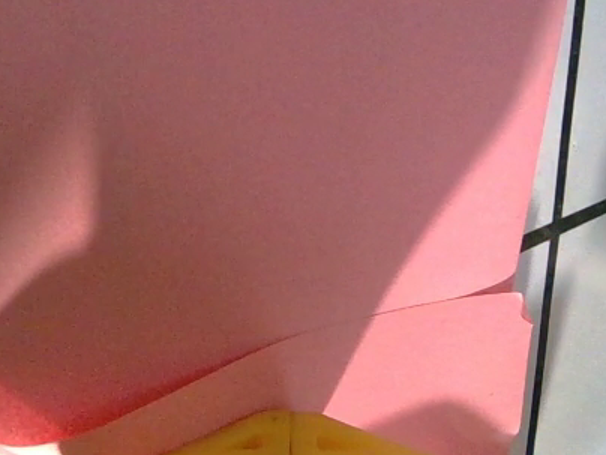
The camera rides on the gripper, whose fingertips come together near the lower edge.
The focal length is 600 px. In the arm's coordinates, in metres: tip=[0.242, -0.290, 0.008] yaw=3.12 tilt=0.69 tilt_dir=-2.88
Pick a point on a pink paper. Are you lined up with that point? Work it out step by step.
Pink paper: pixel (221, 105)
Where the gripper would land, going straight down: (281, 439)
Gap right in the picture ≈ -0.010 m
Gap up in the picture ≈ 0.053 m
Picture right, in the arm's axes = (cos(yaw), sin(yaw)) = (cos(3.12), sin(3.12)) = (-1.000, 0.022)
Picture up, in the arm's axes = (-sin(yaw), cos(yaw)) = (-0.022, -1.000)
Move = gap right * picture right + gap up * picture up = -0.010 * (-1.000, 0.022) + 0.053 * (-0.022, -1.000) = (0.009, -0.053) m
Goal = tip + move = (0.242, -0.290) + (0.009, -0.053) = (0.251, -0.343) m
Length of the move = sqrt(0.009^2 + (-0.053)^2) = 0.054 m
Lined up (within 0.02 m)? 0.054 >= 0.02, so no
